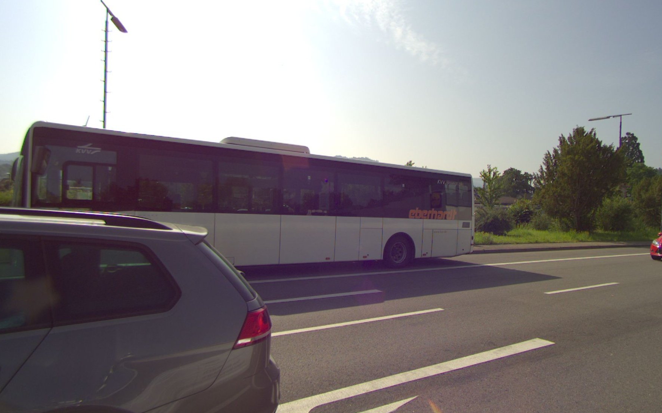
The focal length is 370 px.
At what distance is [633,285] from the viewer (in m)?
8.07

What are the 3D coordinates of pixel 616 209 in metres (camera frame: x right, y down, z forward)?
(24.40, 0.27, 30.67)

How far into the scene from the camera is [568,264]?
11.7 m

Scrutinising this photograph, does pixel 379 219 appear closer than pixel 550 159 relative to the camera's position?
Yes

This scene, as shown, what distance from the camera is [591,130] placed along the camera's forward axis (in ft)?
86.5

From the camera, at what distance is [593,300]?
21.8 feet

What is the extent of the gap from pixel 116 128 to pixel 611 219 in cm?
3706

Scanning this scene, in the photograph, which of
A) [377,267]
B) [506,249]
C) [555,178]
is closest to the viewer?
[377,267]

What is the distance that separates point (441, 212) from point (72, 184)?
374 inches

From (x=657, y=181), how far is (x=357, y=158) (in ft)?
122

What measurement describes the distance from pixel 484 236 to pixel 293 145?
13368mm

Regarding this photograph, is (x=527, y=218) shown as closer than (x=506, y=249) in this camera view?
No

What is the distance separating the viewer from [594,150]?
2515 cm

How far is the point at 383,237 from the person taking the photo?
34.4 ft

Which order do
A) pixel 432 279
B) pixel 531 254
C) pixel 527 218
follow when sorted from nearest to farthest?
pixel 432 279
pixel 531 254
pixel 527 218

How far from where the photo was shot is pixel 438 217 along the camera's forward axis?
11.5 meters

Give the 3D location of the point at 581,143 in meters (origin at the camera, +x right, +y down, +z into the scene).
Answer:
(18.18, -4.37, 26.21)

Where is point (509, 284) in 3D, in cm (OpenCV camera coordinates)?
(401, 167, 809)

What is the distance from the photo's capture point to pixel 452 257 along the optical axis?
12853 millimetres

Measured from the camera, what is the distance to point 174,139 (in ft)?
25.5

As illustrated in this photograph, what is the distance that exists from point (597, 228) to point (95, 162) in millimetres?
33463

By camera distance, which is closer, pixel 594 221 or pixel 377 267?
pixel 377 267

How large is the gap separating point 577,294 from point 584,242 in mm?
16482
